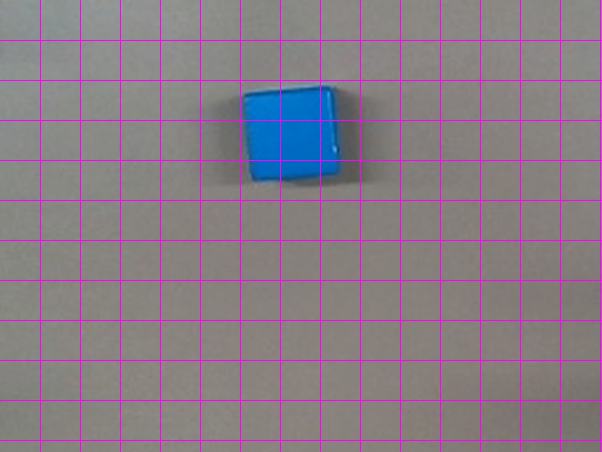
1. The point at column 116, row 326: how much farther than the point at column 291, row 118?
Around 7.7 cm
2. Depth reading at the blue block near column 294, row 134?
Around 50.7 cm
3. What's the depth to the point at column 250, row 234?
Around 56.6 cm
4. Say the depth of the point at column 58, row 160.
Around 56.8 cm
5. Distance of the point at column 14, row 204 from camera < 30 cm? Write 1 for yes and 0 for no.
0
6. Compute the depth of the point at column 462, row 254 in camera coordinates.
Around 55.8 cm
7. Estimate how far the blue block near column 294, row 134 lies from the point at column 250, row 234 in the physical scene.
Around 8.7 cm
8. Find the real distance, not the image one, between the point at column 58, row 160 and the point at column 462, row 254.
Around 25.9 cm
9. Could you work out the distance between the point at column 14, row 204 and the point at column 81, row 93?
Around 8.3 cm
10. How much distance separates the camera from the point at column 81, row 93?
Around 56.0 cm
